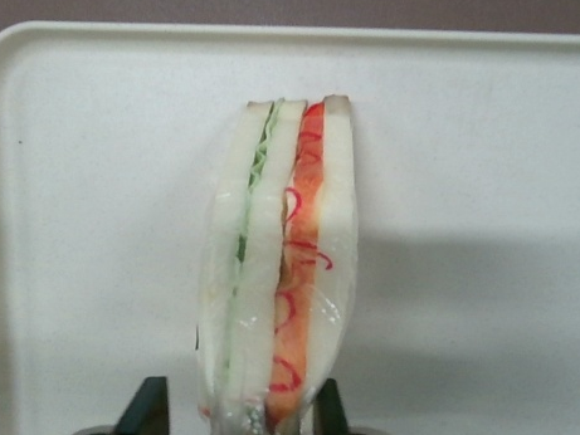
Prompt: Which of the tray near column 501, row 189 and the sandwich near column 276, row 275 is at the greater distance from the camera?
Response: The tray.

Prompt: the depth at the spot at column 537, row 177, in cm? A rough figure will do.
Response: Approx. 22 centimetres.

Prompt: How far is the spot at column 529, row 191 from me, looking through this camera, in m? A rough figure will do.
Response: Approx. 0.22 metres.

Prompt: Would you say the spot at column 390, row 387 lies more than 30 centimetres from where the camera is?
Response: No.

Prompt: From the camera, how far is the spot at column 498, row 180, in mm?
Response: Approx. 223 millimetres.

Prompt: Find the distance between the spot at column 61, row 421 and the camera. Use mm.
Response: Approx. 249 millimetres.

